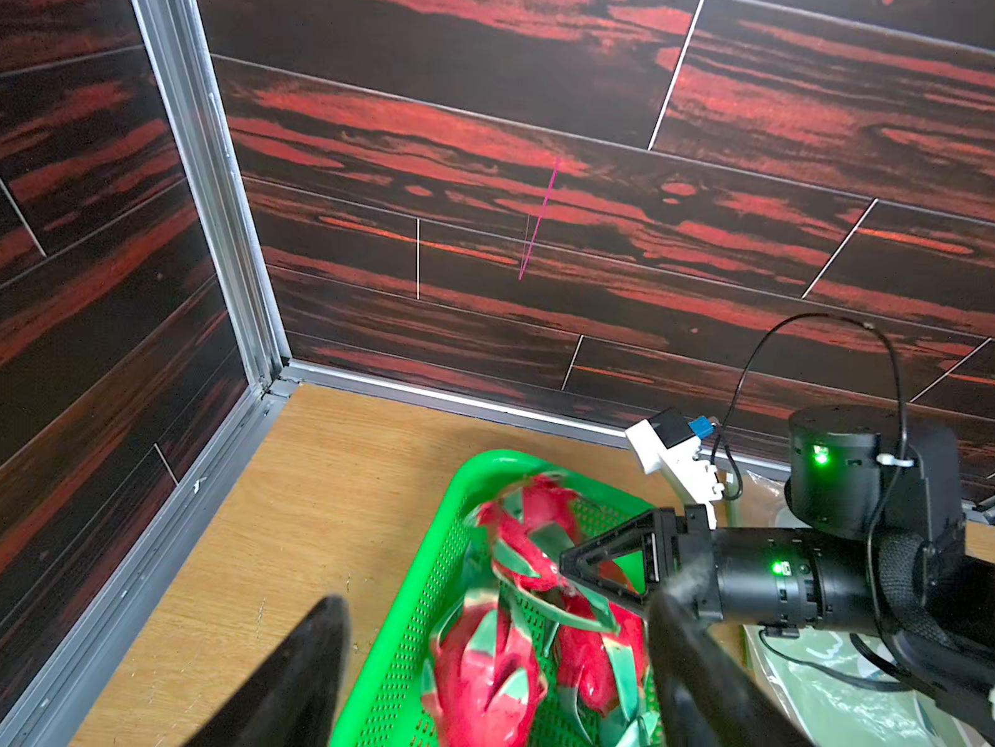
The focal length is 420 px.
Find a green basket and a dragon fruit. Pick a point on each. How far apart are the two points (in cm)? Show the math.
Green basket: pixel (383, 717), depth ≈ 33.7 cm
Dragon fruit: pixel (483, 677), depth ≈ 32.8 cm
Gap in the image plane ≈ 8.8 cm
Depth gap = 33.7 − 32.8 = 0.9 cm
Distance = √(gap in the image plane² + depth gap²) = √(8.8² + 0.9²) = 8.8 cm
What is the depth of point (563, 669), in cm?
36.2
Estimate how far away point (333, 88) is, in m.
0.391
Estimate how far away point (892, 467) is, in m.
0.212
